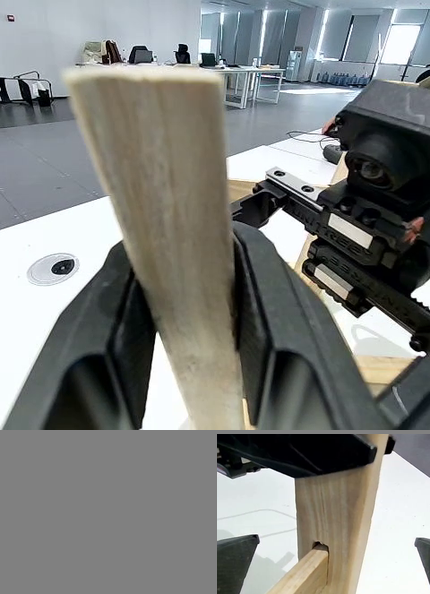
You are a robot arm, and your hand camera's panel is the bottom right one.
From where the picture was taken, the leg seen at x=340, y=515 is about 7.1 cm away.
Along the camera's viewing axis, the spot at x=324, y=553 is 8.2 cm out.
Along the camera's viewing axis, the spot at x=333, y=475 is 6.3 cm out.
